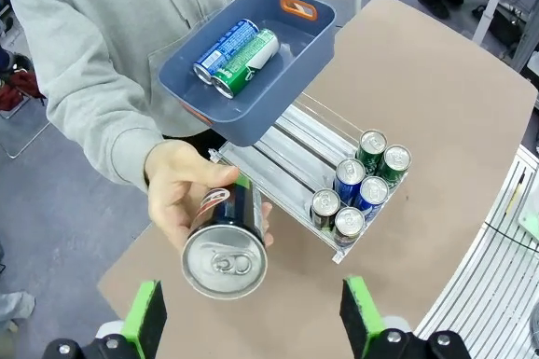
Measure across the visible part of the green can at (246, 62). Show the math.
True span ~ 4.5 cm
Opposite edges: (237, 53), (256, 72)
Span in pixels = sqrt((256 - 237)**2 + (72 - 53)**2) = 27 px
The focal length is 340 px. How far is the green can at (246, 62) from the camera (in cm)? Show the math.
Distance = focal length * true span / span in pixels = 340 * 4.5 / 27 = 56.7 cm
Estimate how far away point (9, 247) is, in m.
1.802
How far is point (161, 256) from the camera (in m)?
0.727
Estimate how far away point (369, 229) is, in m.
0.675
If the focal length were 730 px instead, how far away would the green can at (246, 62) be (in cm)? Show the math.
Distance = focal length * true span / span in pixels = 730 * 4.5 / 27 = 121.7 cm
